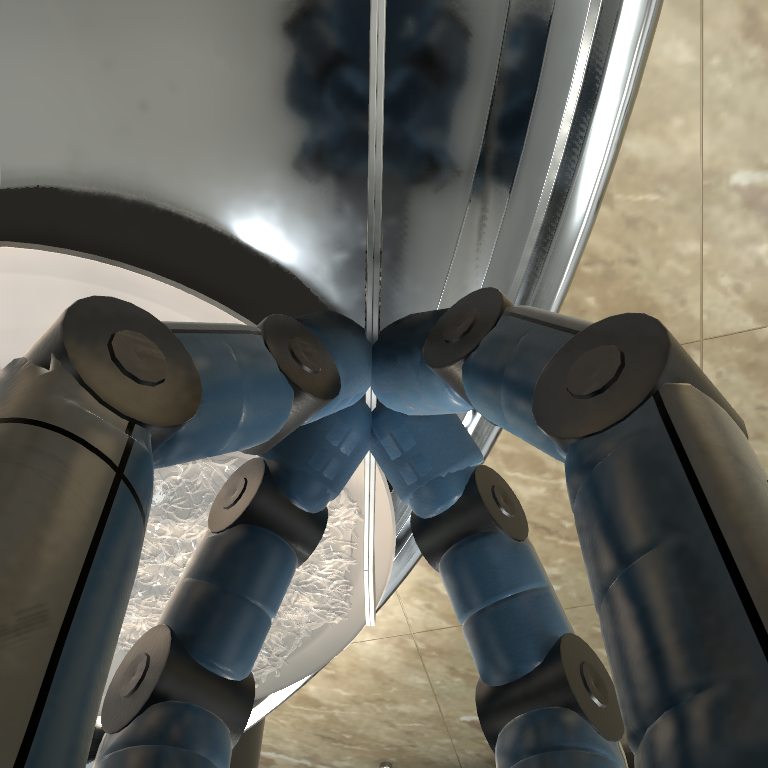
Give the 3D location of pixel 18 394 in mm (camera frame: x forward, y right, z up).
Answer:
(67, -34, -1)

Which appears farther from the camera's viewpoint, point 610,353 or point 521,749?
point 521,749

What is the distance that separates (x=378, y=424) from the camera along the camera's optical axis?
0.134m

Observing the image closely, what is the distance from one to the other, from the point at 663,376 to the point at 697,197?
1032 mm

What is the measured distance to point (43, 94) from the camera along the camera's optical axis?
19.6 cm

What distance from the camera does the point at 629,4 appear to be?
0.595 ft

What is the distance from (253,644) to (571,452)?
0.231 feet

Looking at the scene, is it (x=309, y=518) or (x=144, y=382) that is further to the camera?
(x=309, y=518)

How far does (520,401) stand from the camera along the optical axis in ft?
0.295

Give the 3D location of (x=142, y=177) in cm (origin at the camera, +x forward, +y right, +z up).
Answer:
(20.9, -7.1, 6.1)

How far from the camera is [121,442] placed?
0.068 metres

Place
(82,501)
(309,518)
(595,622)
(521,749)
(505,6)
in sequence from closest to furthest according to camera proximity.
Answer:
1. (82,501)
2. (521,749)
3. (309,518)
4. (505,6)
5. (595,622)

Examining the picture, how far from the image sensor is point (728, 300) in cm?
107.7

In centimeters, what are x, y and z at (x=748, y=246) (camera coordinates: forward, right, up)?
(102.7, 52.6, 19.8)

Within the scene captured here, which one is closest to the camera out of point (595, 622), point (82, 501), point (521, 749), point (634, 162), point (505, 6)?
point (82, 501)

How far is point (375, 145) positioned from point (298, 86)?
98mm

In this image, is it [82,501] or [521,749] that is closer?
[82,501]

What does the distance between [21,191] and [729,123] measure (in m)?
0.953

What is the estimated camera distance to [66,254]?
19.6 centimetres

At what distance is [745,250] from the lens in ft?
3.381

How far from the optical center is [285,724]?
67.99 inches

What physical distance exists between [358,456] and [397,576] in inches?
7.18

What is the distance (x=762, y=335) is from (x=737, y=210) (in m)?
0.225
